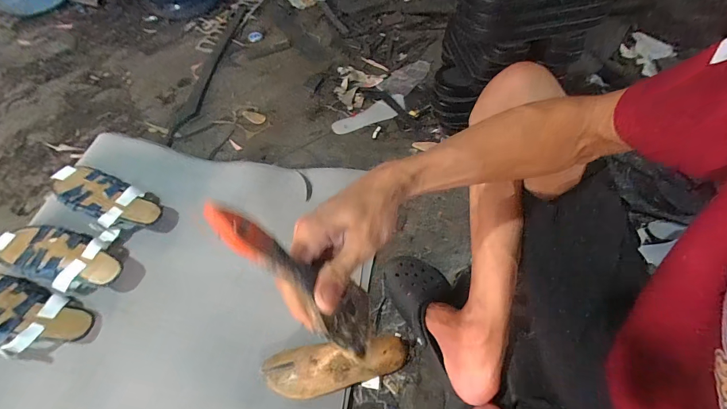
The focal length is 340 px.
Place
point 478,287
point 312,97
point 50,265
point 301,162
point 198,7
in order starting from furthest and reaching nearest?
point 198,7, point 312,97, point 301,162, point 50,265, point 478,287

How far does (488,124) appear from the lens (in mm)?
359

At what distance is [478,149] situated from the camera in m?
0.34

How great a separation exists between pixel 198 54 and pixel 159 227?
0.72 meters

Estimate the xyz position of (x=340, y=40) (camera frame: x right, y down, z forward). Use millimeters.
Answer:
(-78, -566, 1161)

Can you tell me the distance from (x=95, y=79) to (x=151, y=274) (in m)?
0.77

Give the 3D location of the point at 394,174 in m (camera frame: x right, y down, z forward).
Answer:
(0.030, -0.028, 0.317)

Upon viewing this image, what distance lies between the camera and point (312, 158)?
866mm

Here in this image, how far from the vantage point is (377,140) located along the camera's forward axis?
0.89m

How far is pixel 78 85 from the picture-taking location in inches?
41.20

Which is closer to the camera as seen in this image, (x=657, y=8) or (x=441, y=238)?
(x=441, y=238)

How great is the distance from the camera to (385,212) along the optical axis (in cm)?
30.6

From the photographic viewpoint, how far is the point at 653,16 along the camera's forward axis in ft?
3.67

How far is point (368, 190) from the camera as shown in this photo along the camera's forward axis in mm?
302

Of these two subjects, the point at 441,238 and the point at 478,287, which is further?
the point at 441,238

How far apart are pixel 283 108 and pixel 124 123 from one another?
18.47 inches

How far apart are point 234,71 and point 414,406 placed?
1074 millimetres

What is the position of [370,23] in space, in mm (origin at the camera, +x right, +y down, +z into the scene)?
(25, -637, 1183)

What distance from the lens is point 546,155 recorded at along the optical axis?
358 millimetres

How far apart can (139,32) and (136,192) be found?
849mm

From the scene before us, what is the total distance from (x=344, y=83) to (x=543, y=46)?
1.973 ft

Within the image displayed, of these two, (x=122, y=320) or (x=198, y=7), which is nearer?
(x=122, y=320)

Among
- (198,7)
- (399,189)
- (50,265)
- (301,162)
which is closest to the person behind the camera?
(399,189)
